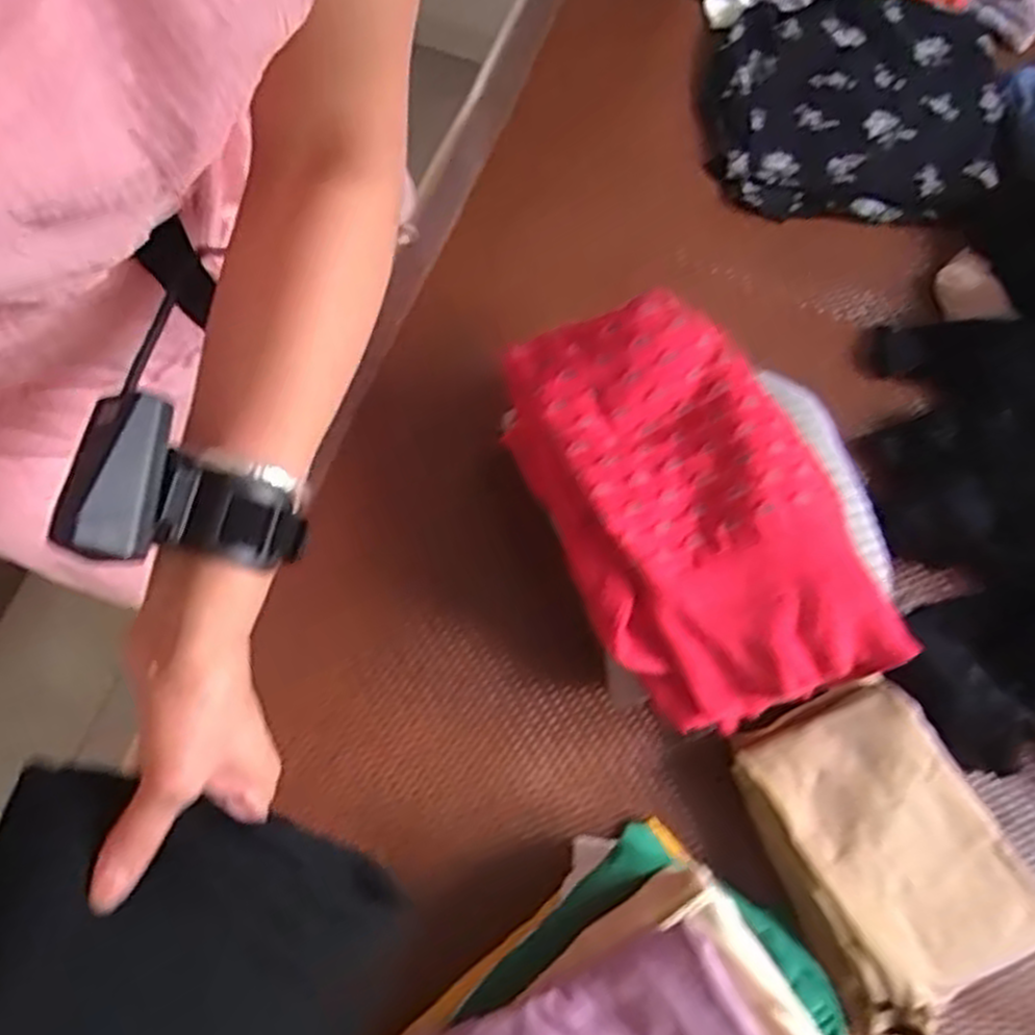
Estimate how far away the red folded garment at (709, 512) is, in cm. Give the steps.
Endpoints: (617, 307), (806, 700)
Actual size ≈ 30.4 cm
Apparent size = √((806 − 617)² + (700 − 307)²) = 436 px
Focal length ≈ 830 px
Depth = focal length × actual size / apparent size = 830 × 30.4 / 436 = 57.9 cm
